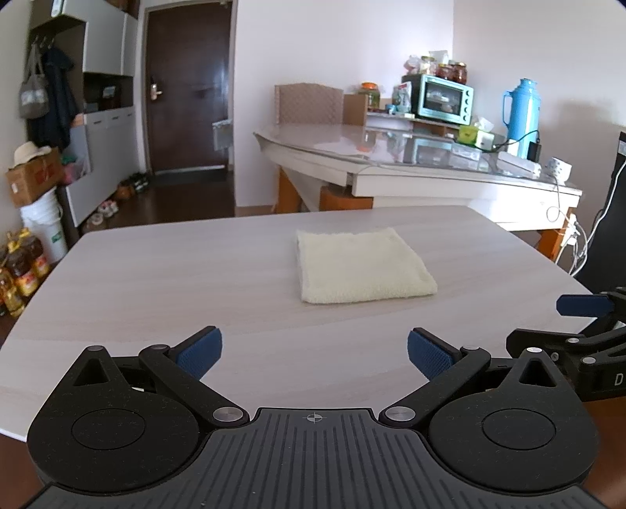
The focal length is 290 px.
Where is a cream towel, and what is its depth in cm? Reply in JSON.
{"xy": [362, 269], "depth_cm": 33.8}
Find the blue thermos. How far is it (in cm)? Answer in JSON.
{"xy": [522, 113], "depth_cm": 79.9}
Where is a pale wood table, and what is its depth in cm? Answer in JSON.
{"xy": [157, 274], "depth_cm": 32.1}
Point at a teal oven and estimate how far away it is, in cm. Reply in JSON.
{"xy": [442, 98], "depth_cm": 161.9}
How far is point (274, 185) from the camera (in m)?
2.002
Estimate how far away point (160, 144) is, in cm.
292.9
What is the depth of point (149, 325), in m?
0.246
